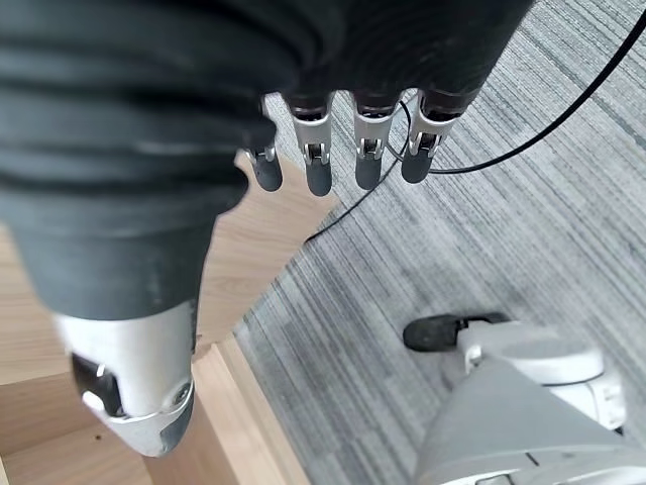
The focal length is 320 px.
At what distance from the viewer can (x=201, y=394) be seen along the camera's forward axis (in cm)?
72.2

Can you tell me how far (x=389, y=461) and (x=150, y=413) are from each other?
65.5 cm

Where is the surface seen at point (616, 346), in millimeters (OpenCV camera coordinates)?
(477, 136, 488)

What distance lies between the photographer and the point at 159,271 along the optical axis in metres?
0.062

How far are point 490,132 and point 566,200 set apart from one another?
0.176 metres

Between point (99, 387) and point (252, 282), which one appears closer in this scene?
point (99, 387)

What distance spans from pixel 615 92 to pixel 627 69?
45mm

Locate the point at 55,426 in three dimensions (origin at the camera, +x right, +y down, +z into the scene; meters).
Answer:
(-0.437, 0.291, 0.542)

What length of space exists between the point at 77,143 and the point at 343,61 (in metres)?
0.052

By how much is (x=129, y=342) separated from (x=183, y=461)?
826 mm

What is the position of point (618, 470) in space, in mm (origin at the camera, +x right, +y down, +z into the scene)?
(127, 87, 126)

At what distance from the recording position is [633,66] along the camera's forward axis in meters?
0.510

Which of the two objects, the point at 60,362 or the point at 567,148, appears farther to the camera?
the point at 567,148

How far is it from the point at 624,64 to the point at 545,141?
0.174 meters

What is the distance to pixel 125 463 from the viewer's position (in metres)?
0.693

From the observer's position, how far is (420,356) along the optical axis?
1.979ft

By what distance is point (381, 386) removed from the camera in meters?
0.629

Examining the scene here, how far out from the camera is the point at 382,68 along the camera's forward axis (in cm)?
7.1

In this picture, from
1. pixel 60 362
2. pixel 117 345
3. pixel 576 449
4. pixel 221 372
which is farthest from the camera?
pixel 221 372

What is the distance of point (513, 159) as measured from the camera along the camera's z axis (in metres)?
0.568

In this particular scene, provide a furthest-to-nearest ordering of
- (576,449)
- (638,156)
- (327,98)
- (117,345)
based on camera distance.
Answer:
(638,156) > (576,449) > (327,98) > (117,345)

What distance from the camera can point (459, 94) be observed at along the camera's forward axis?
92mm

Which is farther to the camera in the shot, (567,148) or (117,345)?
(567,148)
